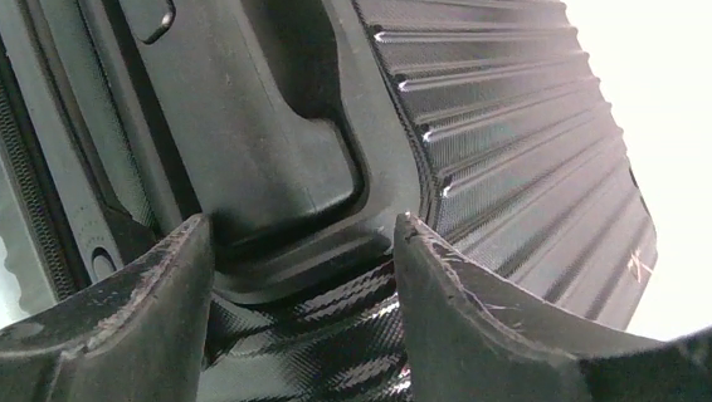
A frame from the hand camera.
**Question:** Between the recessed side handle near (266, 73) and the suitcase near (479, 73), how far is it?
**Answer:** I'd say 140 millimetres.

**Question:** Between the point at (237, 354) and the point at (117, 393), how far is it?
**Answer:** I'd say 82 millimetres.

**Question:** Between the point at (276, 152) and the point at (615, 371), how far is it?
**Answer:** I'd say 104 millimetres.

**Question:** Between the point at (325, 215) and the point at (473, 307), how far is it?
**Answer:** I'd say 64 millimetres.

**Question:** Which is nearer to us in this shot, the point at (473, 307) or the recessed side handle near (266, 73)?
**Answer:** It's the point at (473, 307).

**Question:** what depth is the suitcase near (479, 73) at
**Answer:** 255 millimetres, roughly.

